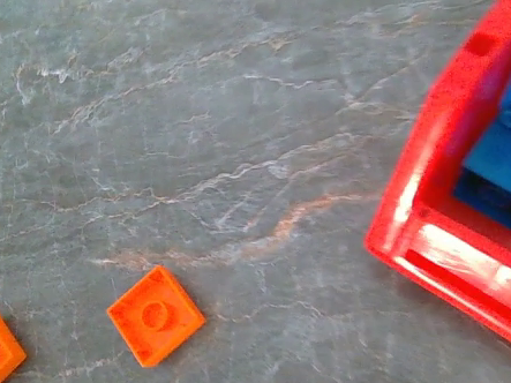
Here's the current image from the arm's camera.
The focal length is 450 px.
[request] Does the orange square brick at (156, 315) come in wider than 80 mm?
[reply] No.
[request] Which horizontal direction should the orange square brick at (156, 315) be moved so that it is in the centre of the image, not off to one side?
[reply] Right.
